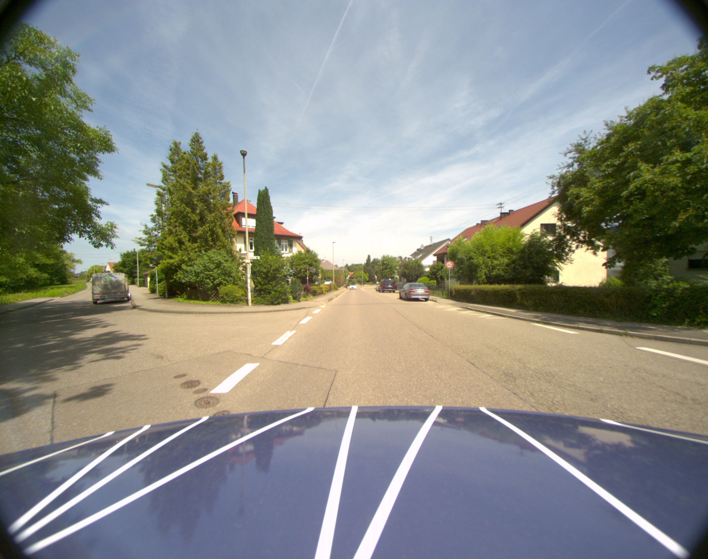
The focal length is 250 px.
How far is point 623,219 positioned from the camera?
27.7 ft

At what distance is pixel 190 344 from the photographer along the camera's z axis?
6.98 metres

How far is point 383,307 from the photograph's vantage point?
15235mm

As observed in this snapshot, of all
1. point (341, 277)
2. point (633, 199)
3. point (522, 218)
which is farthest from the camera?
point (341, 277)

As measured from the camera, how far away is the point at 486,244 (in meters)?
23.1

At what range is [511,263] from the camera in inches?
891

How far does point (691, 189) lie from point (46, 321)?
77.0 feet

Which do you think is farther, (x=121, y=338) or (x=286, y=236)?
(x=286, y=236)

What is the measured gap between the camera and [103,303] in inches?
731

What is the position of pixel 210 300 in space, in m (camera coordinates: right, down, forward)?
(-8.58, 1.08, 14.68)

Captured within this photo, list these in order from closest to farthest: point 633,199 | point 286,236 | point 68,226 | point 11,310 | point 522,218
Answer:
point 633,199
point 68,226
point 11,310
point 522,218
point 286,236

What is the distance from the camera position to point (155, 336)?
8.03 metres

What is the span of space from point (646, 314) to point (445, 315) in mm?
6182

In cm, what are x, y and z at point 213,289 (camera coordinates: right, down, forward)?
(-856, 42, 1495)

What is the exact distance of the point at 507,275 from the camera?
21.8 metres

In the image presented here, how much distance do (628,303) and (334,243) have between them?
126 ft

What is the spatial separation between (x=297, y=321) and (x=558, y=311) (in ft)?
35.1

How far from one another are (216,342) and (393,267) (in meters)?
60.2

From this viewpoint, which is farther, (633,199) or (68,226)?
(68,226)

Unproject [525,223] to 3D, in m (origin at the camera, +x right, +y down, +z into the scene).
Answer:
(18.53, -6.38, 27.15)

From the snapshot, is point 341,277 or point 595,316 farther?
point 341,277

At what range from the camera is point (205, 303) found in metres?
14.7

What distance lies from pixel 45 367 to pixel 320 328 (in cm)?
644
